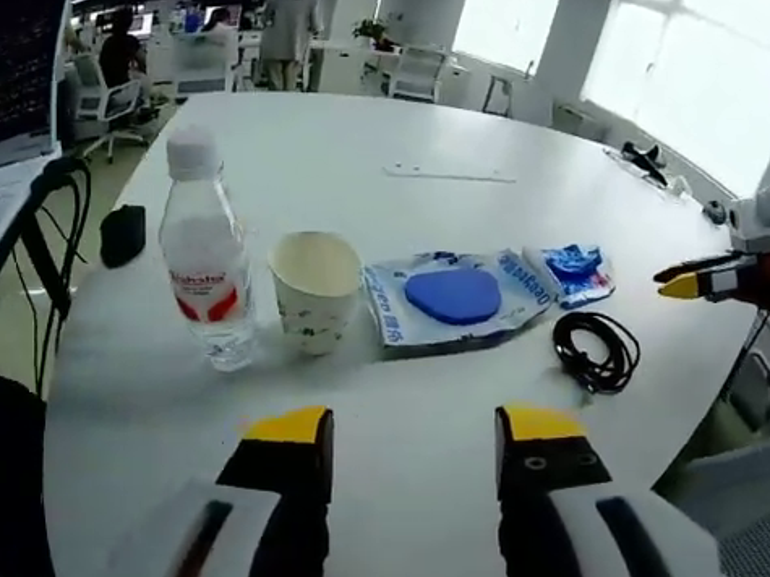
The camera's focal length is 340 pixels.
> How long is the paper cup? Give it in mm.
96 mm
